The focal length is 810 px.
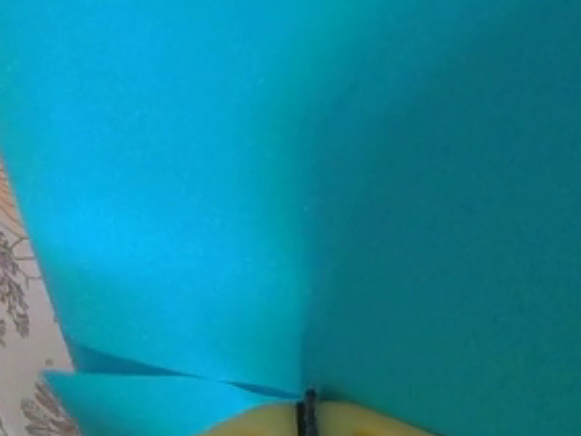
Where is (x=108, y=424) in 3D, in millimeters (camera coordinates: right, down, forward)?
(-31, 35, 141)

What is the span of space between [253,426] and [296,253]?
18mm

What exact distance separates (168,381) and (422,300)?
5.4 cm

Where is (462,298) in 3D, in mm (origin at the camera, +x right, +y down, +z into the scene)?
(15, 7, 73)

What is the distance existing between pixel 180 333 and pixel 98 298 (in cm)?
2.1

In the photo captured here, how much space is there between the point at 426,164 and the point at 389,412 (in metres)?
0.030

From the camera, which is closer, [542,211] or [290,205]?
[542,211]

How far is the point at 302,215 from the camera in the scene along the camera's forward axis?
0.279ft

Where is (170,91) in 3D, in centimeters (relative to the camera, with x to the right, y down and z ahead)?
(-1.4, -1.5, 9.4)

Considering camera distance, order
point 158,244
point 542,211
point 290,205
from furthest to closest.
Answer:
point 158,244
point 290,205
point 542,211

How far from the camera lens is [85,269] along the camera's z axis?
12.7 cm

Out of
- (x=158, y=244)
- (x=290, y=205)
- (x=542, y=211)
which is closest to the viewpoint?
(x=542, y=211)

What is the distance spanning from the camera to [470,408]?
0.078 meters

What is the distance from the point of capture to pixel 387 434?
3.27 inches

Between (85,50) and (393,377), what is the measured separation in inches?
2.23

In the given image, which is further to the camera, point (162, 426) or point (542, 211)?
point (162, 426)

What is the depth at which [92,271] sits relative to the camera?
12.6 centimetres

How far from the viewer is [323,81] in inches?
2.98

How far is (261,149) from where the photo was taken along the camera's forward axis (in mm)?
86

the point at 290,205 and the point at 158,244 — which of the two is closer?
the point at 290,205

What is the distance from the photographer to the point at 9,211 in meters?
0.144

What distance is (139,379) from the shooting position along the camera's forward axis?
12.6 cm
